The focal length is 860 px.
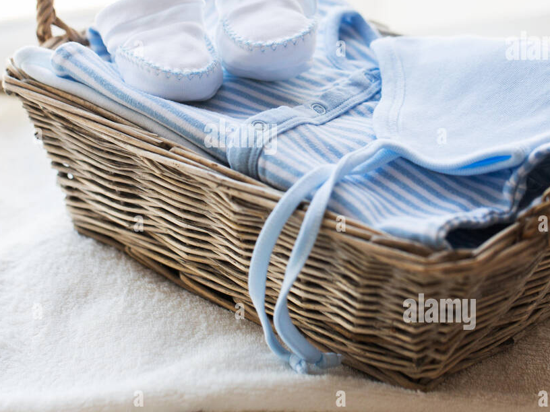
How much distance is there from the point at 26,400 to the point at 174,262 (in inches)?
7.9

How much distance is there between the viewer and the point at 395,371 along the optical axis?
2.26 feet

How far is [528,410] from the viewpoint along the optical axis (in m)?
0.69

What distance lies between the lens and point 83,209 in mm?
883

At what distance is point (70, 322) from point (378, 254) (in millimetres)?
335

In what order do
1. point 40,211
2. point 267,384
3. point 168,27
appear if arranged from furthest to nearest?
point 40,211 > point 168,27 > point 267,384

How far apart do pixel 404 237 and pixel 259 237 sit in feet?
0.34

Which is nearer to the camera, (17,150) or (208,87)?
(208,87)

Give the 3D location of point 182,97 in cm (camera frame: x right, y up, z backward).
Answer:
(-8, 10, -77)

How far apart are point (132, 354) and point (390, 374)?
22cm

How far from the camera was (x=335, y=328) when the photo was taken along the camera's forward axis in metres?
0.69

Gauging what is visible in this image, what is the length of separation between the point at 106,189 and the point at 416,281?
36 centimetres

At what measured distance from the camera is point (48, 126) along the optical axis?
2.72 ft

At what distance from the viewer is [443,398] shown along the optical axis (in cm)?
68

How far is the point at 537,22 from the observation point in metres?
1.58

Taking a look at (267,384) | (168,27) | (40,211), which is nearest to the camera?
(267,384)

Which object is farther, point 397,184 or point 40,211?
point 40,211

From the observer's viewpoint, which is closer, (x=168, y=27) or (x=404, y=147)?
(x=404, y=147)

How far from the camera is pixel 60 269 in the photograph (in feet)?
2.79

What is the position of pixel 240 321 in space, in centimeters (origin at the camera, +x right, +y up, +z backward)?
(-3, -10, -78)

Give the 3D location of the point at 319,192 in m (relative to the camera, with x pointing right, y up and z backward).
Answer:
(0.03, 0.01, -0.61)

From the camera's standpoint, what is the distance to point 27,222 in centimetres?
96

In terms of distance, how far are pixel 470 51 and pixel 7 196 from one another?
56cm
